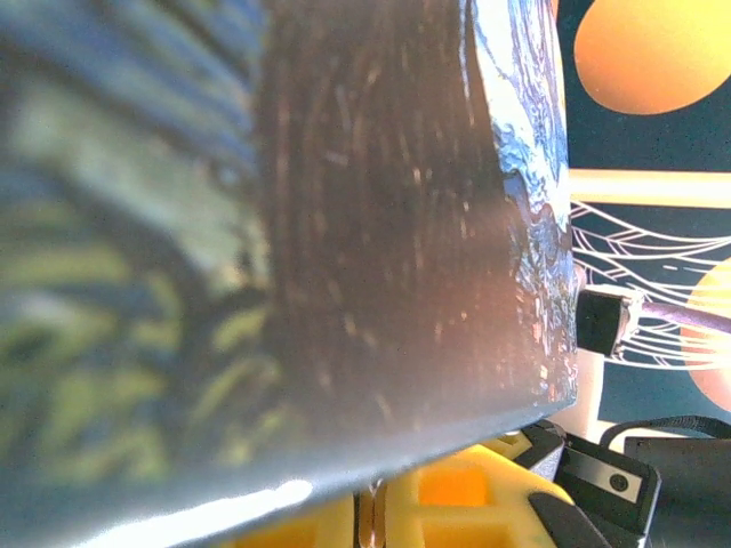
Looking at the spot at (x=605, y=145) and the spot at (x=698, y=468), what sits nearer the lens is the spot at (x=698, y=468).
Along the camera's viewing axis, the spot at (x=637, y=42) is 21.4 inches out.
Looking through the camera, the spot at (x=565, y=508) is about 2.3 inches away.
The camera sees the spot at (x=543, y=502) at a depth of 2.4 inches.
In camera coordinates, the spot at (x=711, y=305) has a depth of 22.3 inches.
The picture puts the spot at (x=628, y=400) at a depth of 24.5 inches.
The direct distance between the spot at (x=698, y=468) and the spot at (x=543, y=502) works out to 7.7 inches.
